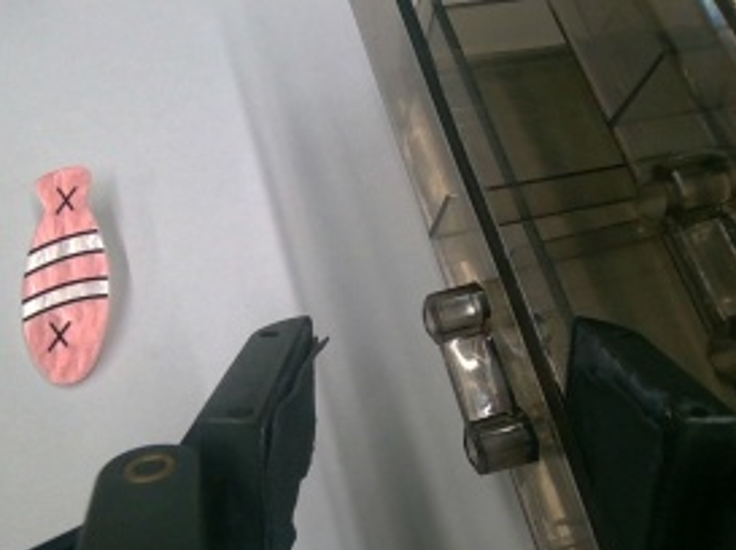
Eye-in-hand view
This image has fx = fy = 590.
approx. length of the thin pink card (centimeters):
5.7
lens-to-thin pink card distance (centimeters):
15.1
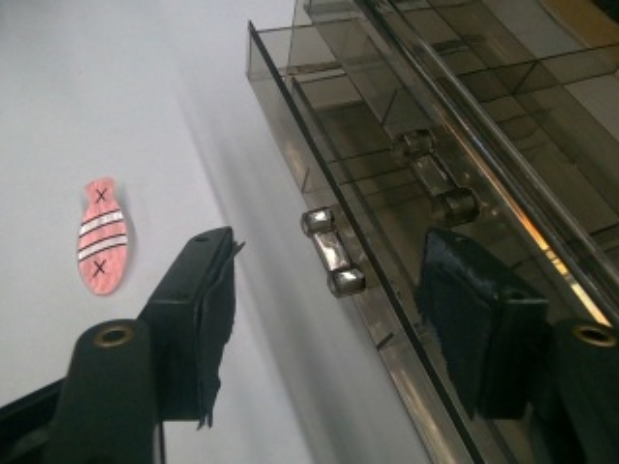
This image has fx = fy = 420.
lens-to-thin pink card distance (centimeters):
19.4
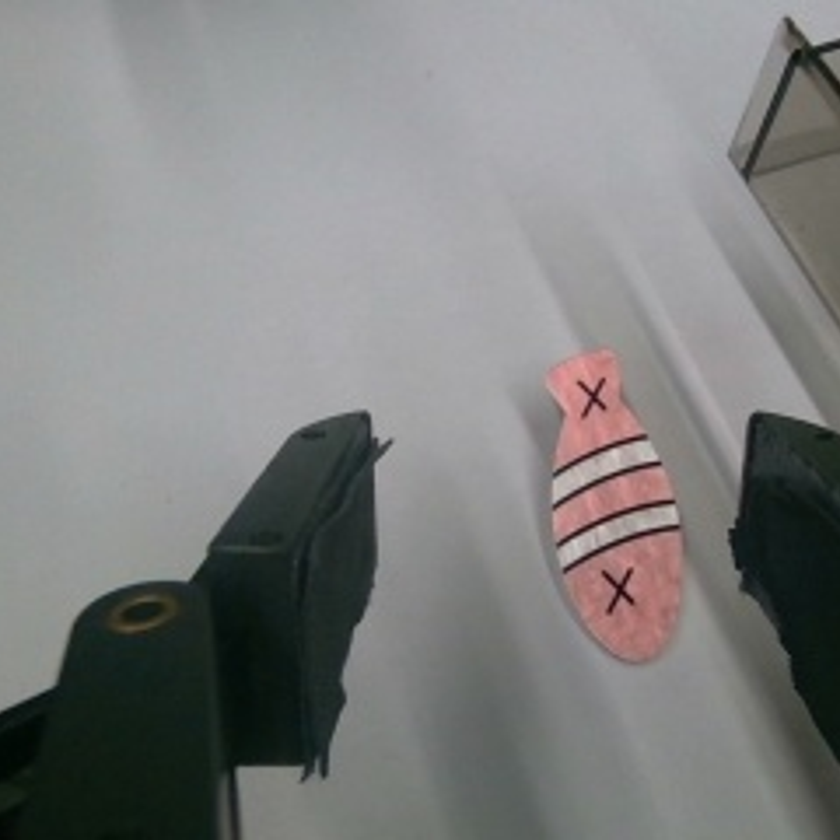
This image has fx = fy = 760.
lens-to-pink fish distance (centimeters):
13.9
